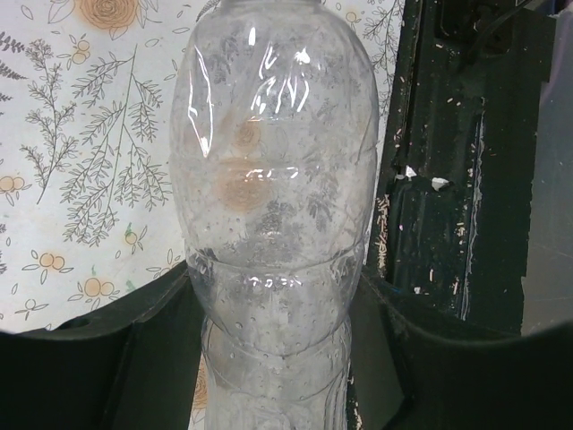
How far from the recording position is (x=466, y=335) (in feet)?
0.217

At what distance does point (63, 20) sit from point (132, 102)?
80 millimetres

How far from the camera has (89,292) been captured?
24.5 centimetres

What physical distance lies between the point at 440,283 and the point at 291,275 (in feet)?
0.802

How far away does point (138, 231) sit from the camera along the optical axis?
25.4 centimetres

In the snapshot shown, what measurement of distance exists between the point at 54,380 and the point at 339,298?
6.5cm

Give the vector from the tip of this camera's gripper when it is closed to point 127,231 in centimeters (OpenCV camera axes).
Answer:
(-10.8, -0.8, 10.3)

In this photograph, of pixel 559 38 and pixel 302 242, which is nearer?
pixel 302 242

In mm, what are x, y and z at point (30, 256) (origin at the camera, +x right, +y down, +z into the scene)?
(-173, 27, 242)

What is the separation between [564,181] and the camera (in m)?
0.311

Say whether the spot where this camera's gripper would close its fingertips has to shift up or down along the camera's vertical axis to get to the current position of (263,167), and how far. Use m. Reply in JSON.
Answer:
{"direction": "up", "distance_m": 0.029}

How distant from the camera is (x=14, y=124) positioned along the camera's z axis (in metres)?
0.248

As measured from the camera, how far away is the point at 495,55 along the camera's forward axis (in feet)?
1.023

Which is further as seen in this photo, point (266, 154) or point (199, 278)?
point (199, 278)

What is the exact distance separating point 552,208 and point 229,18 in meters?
0.341

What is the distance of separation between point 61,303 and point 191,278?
0.183m

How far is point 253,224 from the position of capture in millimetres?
81

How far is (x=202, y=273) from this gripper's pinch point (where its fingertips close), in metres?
0.056

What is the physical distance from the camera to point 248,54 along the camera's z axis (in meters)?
0.076

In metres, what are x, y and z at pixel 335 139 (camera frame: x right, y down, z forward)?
(0.012, -0.017, 0.078)

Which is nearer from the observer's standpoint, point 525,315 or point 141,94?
point 141,94

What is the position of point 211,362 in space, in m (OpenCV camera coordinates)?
(-0.021, 0.044, 0.107)

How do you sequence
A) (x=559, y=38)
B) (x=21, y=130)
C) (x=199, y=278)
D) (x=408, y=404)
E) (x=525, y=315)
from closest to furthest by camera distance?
(x=408, y=404)
(x=199, y=278)
(x=21, y=130)
(x=525, y=315)
(x=559, y=38)

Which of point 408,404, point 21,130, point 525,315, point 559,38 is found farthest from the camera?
point 559,38

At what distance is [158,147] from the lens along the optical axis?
0.857ft

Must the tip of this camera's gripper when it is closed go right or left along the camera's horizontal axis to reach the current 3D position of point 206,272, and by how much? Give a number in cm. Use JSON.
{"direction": "left", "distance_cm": 1.8}
